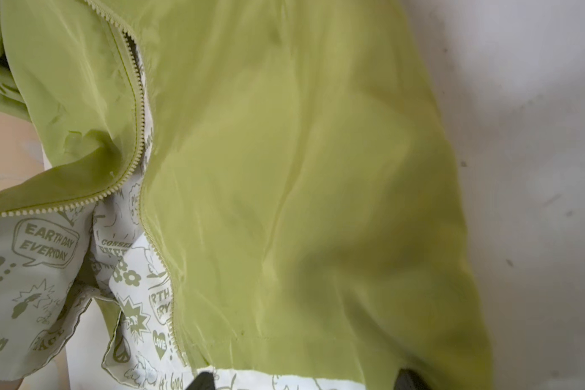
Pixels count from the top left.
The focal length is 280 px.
Homework: given the wrist camera view, must the robot's hand move up or down to point directly at the zip at pixel (x=102, y=12)?
1: down
2: up
Answer:
2
Along the approach direction, how far is the zip at pixel (x=102, y=12) past the fingertips?
1: 0.225m
2: 0.330m
Answer:
1
Give me the side offset to the zip at pixel (x=102, y=12), measured from the fingertips.
1: 0.166m right
2: 0.166m left
Answer:
2
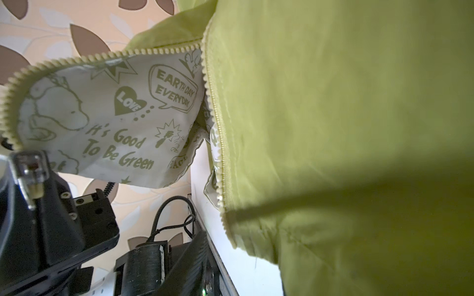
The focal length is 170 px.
Homework: given the wrist camera view, must the robot's hand move up or down to point directly at the pale zipper teeth at pixel (x=47, y=66)?
1: up
2: down
Answer:
1
Along the approach direction, how far is the pale zipper teeth at pixel (x=47, y=66) past the fingertips?
1: 0.019m
2: 0.009m
3: 0.042m
Answer:
3
Give me the side offset to the pale zipper teeth at pixel (x=47, y=66), measured from the fingertips.
1: 0.109m right
2: 0.109m left
Answer:
2
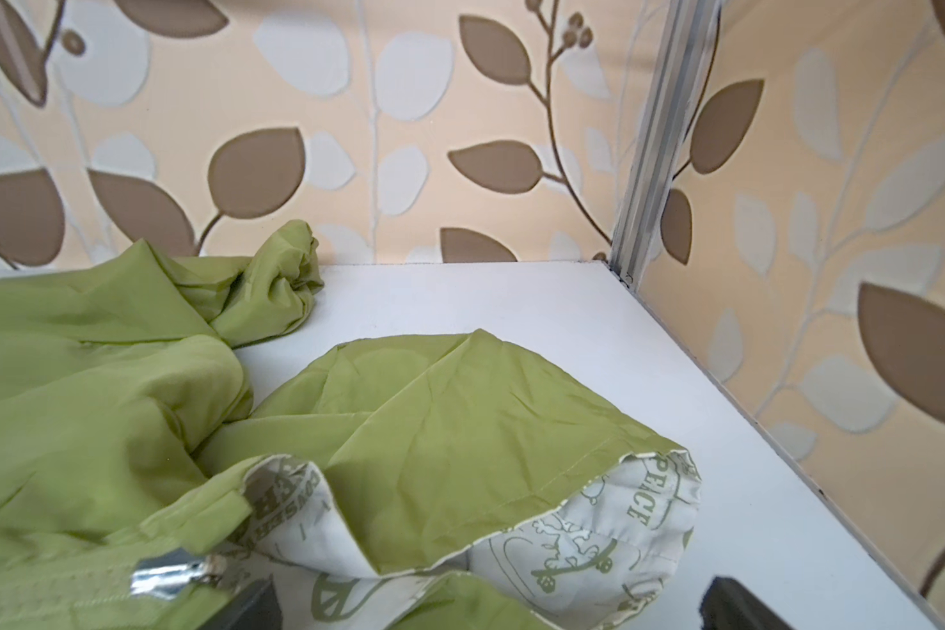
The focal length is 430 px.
Along the approach direction, how far is the metal zipper slider at pixel (x=163, y=574) past the fingertips?
Answer:
0.010m
Give me the side offset to the metal zipper slider at pixel (x=163, y=574), measured from the fingertips.
1: 0.079m left
2: 0.079m right
Answer:
1
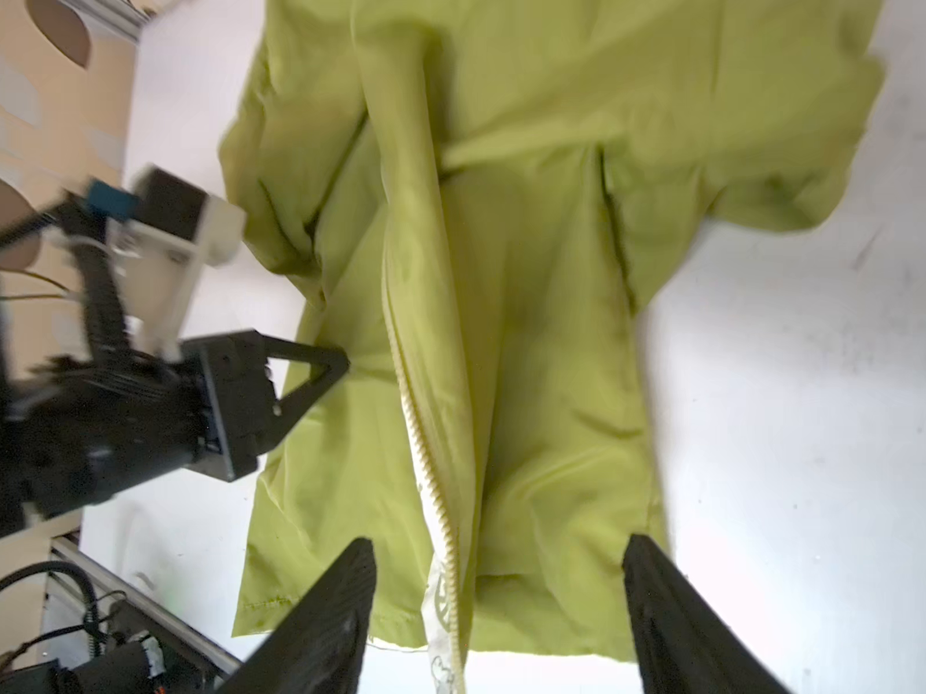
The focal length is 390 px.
Along the approach direction, how far is the pale toothed zipper at pixel (x=446, y=547) past the fingertips?
1: 0.045m
2: 0.025m
Answer:
1
Give me the side offset to the pale toothed zipper at pixel (x=446, y=547), measured from the fingertips.
1: 0.021m left
2: 0.021m right
Answer:
1
